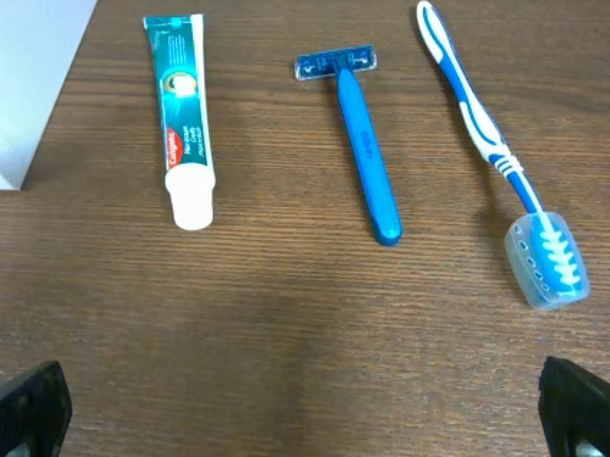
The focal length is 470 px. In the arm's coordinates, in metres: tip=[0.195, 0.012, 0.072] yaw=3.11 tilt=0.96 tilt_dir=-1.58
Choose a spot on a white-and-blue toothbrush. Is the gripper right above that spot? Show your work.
White-and-blue toothbrush: pixel (544, 255)
Where the gripper would land: (301, 432)
Error right in the image ~ 0.092 m
Error up in the image ~ 0.058 m
Image right, in the arm's axes = (cos(yaw), sin(yaw)) = (cos(3.11), sin(3.11)) = (-1.000, 0.032)
Image up, in the arm's axes = (-sin(yaw), cos(yaw)) = (-0.032, -1.000)
Move = error right * image right + error up * image up = 0.092 * (-1.000, 0.032) + 0.058 * (-0.032, -1.000) = (-0.094, -0.055) m
New position = tip + move = (0.195, 0.012) + (-0.094, -0.055) = (0.101, -0.043) m
Length of the move = sqrt((-0.094)**2 + (-0.055)**2) = 0.109 m
Lined up (within 0.02 m)? 0.109 >= 0.02, so no
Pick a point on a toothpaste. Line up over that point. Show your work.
Toothpaste: pixel (176, 30)
Where the gripper would land: (301, 432)
Error right in the image ~ -0.070 m
Error up in the image ~ 0.205 m
Image right, in the arm's axes = (cos(yaw), sin(yaw)) = (cos(3.11), sin(3.11)) = (-1.000, 0.032)
Image up, in the arm's axes = (-sin(yaw), cos(yaw)) = (-0.032, -1.000)
Move = error right * image right + error up * image up = -0.070 * (-1.000, 0.032) + 0.205 * (-0.032, -1.000) = (0.063, -0.207) m
New position = tip + move = (0.195, 0.012) + (0.063, -0.207) = (0.258, -0.195) m
Length of the move = sqrt(0.063**2 + (-0.207)**2) = 0.216 m
Lined up to begin with (within 0.02 m)? 0.216 >= 0.02, so no
